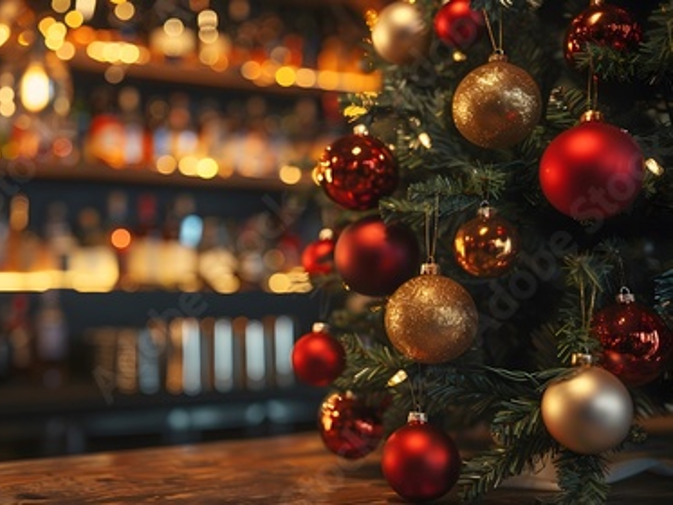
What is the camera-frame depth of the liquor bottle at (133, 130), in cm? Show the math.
Opposite edges: (130, 86), (138, 165)
Real span across the line of sight ~ 23.0 cm
Span in the image = sqrt((138 - 130)**2 + (165 - 86)**2) = 79 px
Focal length ~ 960 px
Depth = focal length * real span / span in the image = 960 * 23.0 / 79 = 279.5 cm
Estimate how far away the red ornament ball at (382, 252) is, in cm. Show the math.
Opposite edges: (333, 256), (420, 256)
Real span across the line of sight ~ 7.4 cm
Span in the image = 420 - 333 = 87 px
Depth = focal length * real span / span in the image = 960 * 7.4 / 87 = 81.7 cm
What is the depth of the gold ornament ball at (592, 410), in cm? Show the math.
Opposite edges: (540, 408), (633, 409)
Real span across the line of sight ~ 6.4 cm
Span in the image = sqrt((633 - 540)**2 + (409 - 408)**2) = 93 px
Depth = focal length * real span / span in the image = 960 * 6.4 / 93 = 66.1 cm
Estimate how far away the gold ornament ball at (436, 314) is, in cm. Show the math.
Opposite edges: (399, 286), (465, 352)
Real span across the line of sight ~ 7.1 cm
Span in the image = sqrt((465 - 399)**2 + (352 - 286)**2) = 93 px
Depth = focal length * real span / span in the image = 960 * 7.1 / 93 = 73.3 cm
